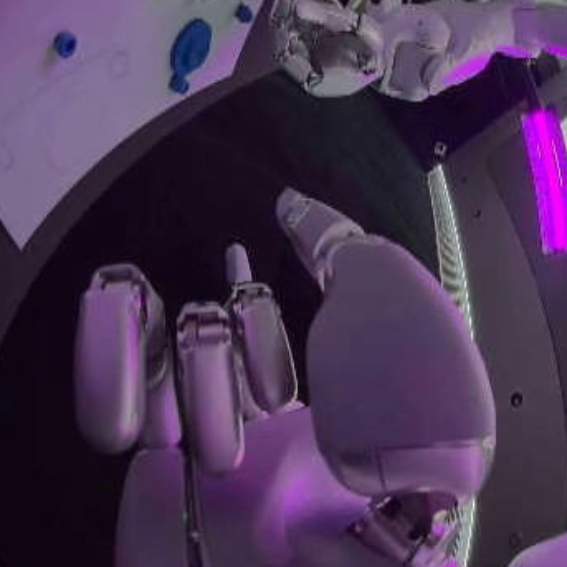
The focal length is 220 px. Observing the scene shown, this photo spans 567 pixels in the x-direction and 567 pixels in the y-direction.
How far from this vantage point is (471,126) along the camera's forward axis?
1.727 meters

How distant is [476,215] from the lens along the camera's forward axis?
1.429 metres

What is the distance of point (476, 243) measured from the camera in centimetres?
134.4

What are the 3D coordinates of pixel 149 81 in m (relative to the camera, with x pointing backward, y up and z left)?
(-0.192, 0.182, 0.158)

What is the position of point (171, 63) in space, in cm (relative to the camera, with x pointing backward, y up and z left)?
(-19.9, 20.7, 13.9)

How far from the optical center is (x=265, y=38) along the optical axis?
0.361 m

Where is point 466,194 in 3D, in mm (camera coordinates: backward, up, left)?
(-1610, 691, -1738)

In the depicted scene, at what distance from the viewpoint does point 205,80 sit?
0.294 meters

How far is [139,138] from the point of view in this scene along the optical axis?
26.3cm

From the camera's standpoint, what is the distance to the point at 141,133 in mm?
260

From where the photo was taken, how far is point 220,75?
0.320 meters

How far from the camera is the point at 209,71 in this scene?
28.3cm
